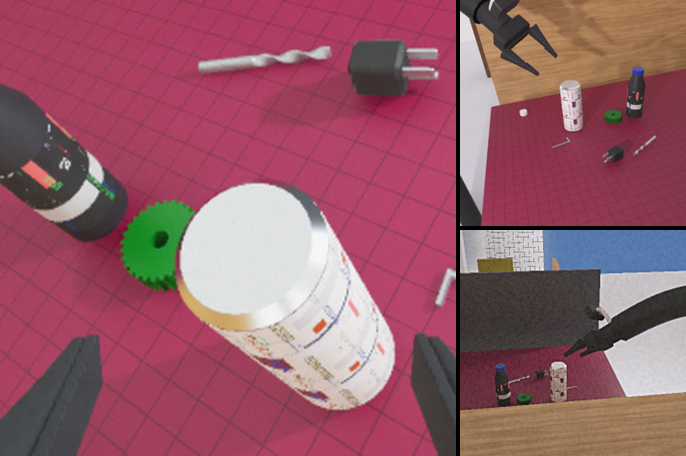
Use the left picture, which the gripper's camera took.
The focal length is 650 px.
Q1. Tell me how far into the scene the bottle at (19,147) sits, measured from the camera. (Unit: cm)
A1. Around 32.7 centimeters

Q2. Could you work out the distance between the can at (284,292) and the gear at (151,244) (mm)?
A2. Around 185 millimeters

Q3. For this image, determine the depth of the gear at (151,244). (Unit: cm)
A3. Around 37.1 centimeters

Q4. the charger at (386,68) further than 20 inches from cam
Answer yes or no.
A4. No

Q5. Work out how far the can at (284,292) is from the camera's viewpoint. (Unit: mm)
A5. Around 196 millimeters

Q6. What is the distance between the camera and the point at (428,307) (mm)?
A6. Around 312 millimeters

